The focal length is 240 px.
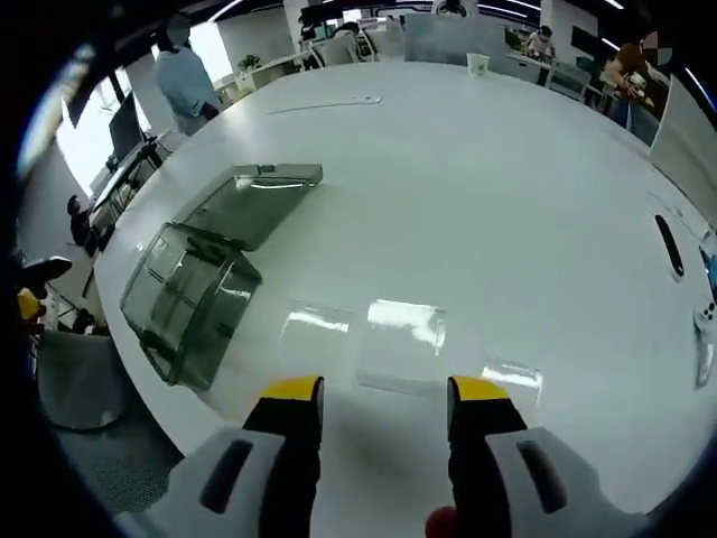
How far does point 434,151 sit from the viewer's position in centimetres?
25.3

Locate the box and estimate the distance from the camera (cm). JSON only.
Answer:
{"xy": [188, 299], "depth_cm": 18.4}

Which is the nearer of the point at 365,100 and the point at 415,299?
the point at 415,299

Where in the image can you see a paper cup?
(478,63)

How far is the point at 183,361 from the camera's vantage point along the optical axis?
4.32 inches

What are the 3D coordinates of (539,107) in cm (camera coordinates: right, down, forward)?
(39.7, -40.4, 36.2)

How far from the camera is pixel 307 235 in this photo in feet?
0.672

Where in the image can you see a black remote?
(670,247)

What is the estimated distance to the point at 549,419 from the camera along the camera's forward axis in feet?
0.339

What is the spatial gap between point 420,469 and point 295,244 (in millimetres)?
199

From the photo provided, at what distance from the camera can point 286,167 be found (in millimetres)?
234

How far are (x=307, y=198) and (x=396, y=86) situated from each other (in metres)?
0.425

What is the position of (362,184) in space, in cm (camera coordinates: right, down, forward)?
(-1.4, -9.1, 23.2)

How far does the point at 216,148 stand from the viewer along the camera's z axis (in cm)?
39.1

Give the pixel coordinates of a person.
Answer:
(185, 73)

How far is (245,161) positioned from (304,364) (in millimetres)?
335

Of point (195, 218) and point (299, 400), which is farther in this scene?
point (195, 218)

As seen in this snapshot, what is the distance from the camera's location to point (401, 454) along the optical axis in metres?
0.111

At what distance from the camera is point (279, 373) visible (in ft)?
0.474

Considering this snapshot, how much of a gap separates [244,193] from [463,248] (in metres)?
0.236

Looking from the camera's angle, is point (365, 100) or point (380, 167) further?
point (365, 100)
